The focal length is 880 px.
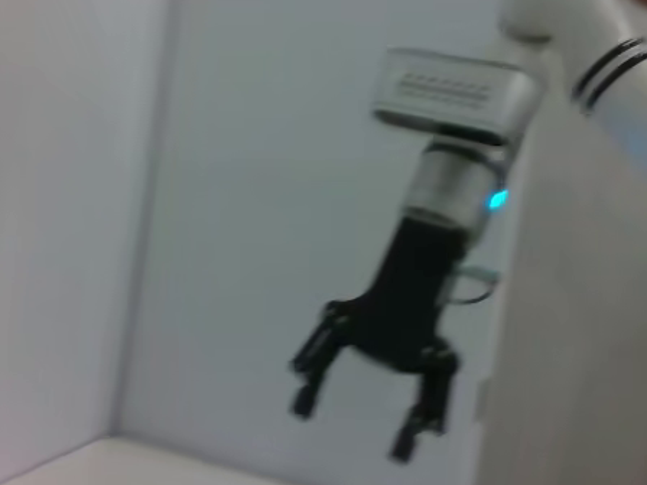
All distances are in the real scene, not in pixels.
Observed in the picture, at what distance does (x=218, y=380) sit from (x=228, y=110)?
0.292m

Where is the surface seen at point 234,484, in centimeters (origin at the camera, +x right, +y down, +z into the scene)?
(-9.2, 25.1, 91.4)

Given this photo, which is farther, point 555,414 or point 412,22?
point 555,414

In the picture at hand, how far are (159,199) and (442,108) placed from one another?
17.28 inches

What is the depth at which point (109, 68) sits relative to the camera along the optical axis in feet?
2.716

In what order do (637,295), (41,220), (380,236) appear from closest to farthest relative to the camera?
(41,220), (380,236), (637,295)

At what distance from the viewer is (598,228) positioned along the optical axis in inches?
66.60

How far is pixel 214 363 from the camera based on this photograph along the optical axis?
3.125 feet

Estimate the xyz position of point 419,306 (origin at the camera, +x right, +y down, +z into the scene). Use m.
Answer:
(0.063, 0.042, 0.583)

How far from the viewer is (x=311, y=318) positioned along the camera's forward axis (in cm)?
92.3

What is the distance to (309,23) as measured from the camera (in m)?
0.891

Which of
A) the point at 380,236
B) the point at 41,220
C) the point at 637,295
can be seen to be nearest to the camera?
the point at 41,220

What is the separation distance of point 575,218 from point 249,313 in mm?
948

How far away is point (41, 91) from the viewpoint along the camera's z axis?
726 mm

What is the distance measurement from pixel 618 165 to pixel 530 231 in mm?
200

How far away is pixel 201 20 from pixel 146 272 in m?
0.276

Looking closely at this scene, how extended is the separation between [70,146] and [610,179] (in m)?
1.165

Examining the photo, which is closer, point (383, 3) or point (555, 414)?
point (383, 3)

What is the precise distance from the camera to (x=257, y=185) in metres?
0.919

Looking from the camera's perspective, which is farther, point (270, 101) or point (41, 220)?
point (270, 101)

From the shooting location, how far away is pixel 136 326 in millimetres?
967

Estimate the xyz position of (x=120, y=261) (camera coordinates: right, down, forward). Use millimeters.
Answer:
(-214, 21, 921)

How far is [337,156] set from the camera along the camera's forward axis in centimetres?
89.6
